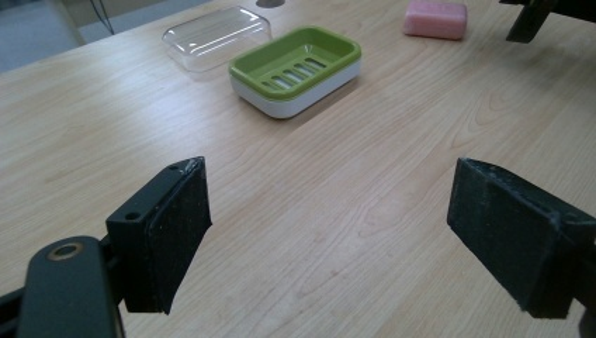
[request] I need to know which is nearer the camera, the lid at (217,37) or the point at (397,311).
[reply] The point at (397,311).
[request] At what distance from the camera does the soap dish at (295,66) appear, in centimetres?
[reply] 35.6 cm.
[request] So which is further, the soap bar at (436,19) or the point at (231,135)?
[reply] The soap bar at (436,19).
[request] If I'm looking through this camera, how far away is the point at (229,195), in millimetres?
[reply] 253 mm.
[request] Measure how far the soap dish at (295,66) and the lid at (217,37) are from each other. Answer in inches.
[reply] 4.9 in.
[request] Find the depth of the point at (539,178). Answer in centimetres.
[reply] 24.8 cm.
